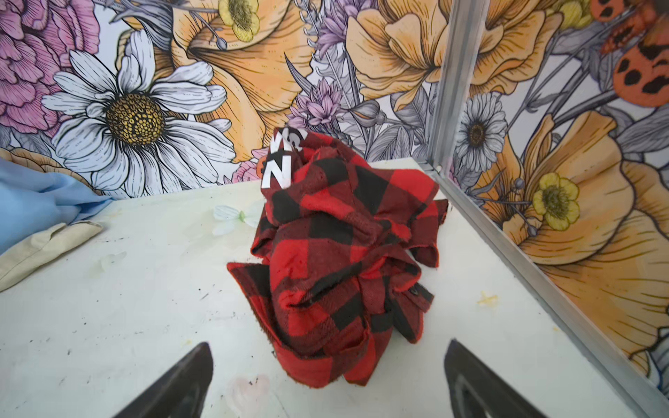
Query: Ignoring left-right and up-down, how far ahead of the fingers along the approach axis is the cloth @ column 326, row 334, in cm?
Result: About 4.2 cm
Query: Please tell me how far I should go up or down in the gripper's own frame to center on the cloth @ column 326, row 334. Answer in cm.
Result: 4.2 cm down
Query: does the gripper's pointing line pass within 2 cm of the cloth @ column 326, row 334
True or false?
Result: False
